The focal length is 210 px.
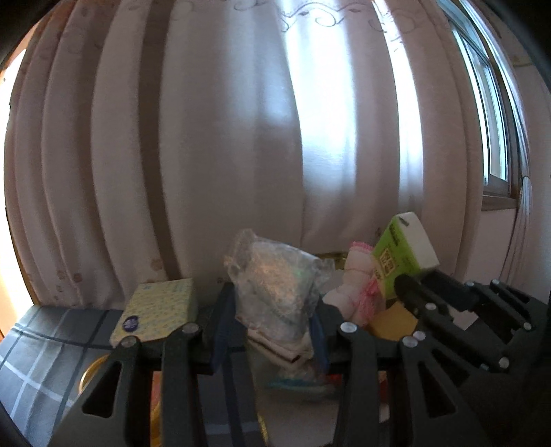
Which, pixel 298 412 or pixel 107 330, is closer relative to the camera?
pixel 298 412

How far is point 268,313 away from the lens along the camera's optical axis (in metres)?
0.099

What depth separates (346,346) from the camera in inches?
2.66

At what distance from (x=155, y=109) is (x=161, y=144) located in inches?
2.17

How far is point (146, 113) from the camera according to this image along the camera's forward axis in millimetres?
211

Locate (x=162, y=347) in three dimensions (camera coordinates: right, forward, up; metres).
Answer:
(-0.041, 0.064, -0.043)

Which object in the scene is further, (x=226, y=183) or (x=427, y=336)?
(x=226, y=183)

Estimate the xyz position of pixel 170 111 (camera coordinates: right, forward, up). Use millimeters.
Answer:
(-128, 217, 161)

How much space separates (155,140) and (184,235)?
0.461ft

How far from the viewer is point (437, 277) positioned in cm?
11.5

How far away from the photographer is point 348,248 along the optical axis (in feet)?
1.160

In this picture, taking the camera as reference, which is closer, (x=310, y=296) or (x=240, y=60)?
(x=310, y=296)

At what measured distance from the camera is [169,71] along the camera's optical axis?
0.194 metres

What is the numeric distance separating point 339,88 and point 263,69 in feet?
0.396

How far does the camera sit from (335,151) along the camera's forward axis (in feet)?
0.939

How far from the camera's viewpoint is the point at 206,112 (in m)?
0.228

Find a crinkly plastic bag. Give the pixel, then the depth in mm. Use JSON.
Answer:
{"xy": [276, 285], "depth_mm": 101}

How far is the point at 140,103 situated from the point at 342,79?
29.5 cm
